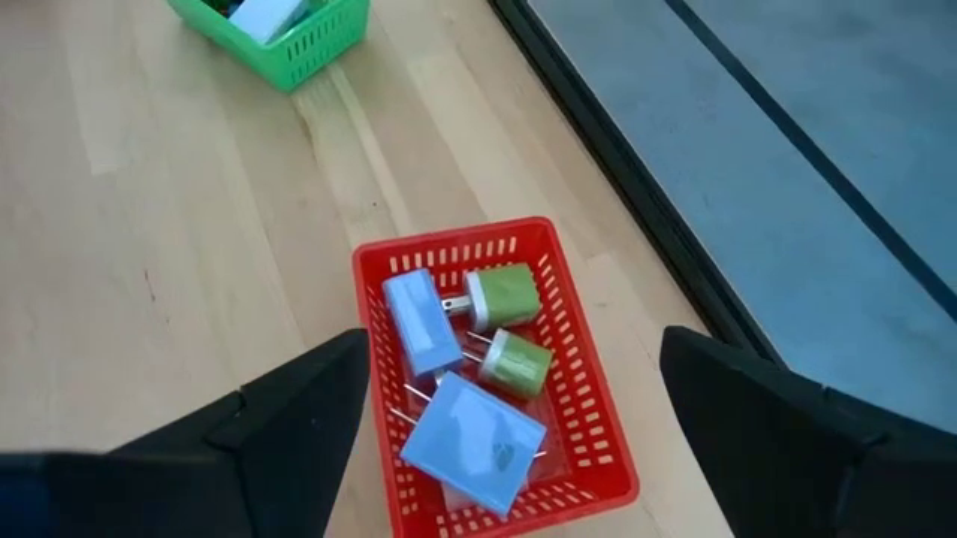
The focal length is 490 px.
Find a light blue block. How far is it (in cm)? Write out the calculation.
Location: (473, 443)
Edges: (423, 414), (527, 473)
Span in the image = √((527 - 423)² + (473 - 414)²) = 120 px
Real span ≈ 5.5 cm
Distance = focal length × real span / span in the image = 490 × 5.5 / 120 = 22.5 cm
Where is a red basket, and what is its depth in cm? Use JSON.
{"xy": [583, 478], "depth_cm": 25.9}
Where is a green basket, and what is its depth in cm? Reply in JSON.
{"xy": [296, 54], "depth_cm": 34.5}
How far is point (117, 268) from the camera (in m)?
0.302
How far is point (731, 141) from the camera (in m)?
1.516
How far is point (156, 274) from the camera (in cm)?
30.3
